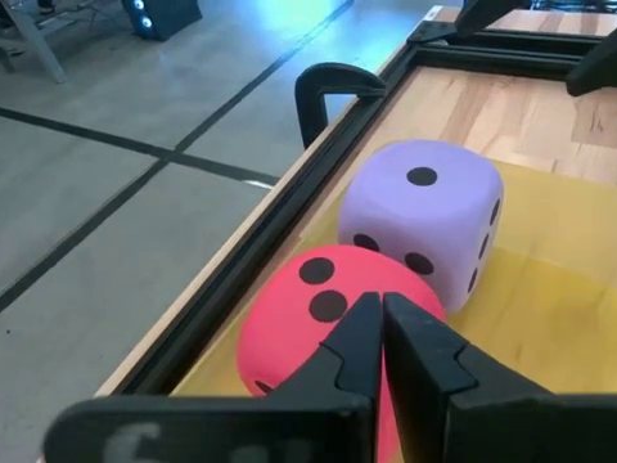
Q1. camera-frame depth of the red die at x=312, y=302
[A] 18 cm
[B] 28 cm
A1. A

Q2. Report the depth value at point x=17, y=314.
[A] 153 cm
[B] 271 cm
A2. A

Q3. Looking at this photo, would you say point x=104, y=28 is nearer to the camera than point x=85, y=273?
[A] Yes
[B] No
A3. B

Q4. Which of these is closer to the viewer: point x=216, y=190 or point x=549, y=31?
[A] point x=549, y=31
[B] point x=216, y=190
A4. A

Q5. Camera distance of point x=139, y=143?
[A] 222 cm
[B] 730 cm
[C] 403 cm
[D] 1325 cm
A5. A

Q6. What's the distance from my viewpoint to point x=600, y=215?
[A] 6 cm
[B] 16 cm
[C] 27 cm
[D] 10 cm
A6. C

